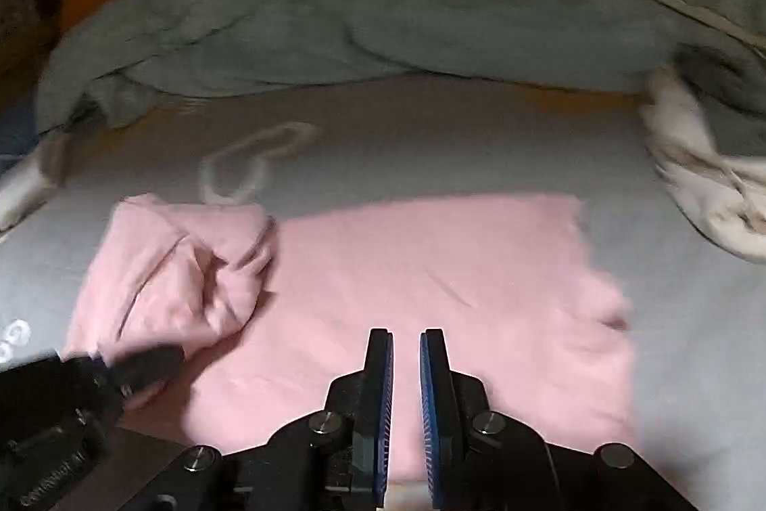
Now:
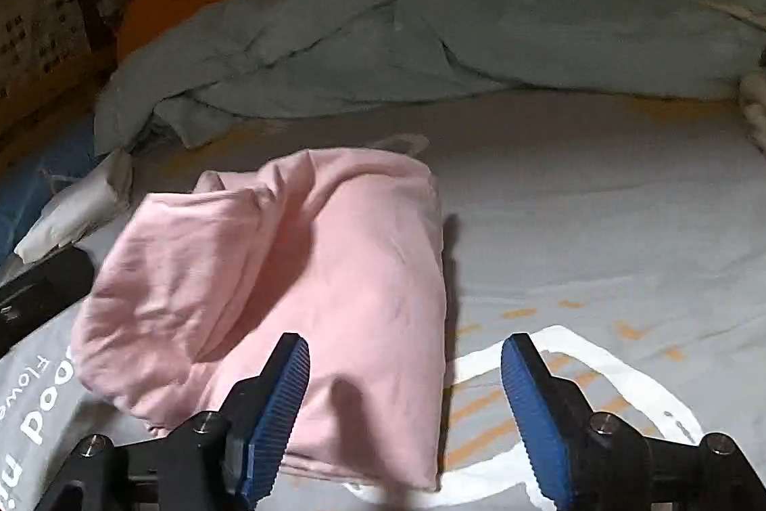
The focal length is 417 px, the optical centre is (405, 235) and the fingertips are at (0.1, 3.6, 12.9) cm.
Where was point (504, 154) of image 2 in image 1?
[377, 148]
